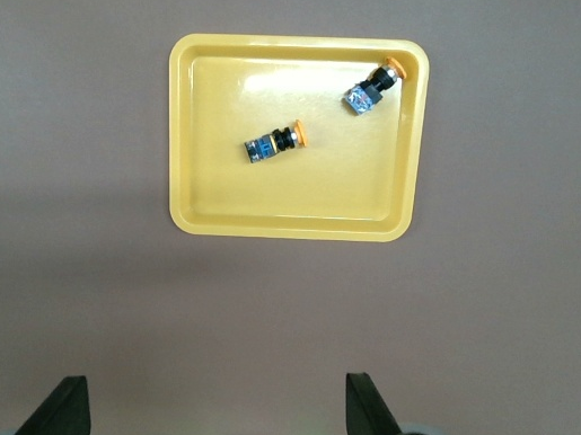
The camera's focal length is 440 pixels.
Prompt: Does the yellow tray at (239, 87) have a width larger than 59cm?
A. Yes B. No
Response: B

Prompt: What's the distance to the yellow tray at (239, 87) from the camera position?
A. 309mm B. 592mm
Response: B

